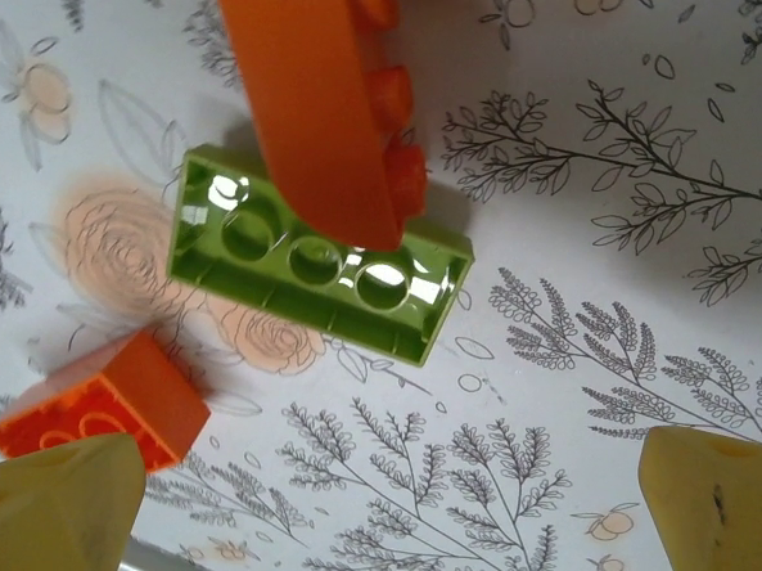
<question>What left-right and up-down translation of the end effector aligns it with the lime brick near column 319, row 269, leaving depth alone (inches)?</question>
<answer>0.6 in left, then 0.9 in up</answer>
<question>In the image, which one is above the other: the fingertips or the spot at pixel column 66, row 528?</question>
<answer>The fingertips</answer>
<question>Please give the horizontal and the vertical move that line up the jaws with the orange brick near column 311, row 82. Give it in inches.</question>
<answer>0.5 in left, then 2.5 in up</answer>
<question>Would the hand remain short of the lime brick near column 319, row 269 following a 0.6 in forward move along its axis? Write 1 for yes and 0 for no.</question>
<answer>1</answer>
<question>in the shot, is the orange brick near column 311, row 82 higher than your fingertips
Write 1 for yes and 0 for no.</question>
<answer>1</answer>
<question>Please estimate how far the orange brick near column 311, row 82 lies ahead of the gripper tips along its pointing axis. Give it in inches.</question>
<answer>About 0.5 in</answer>
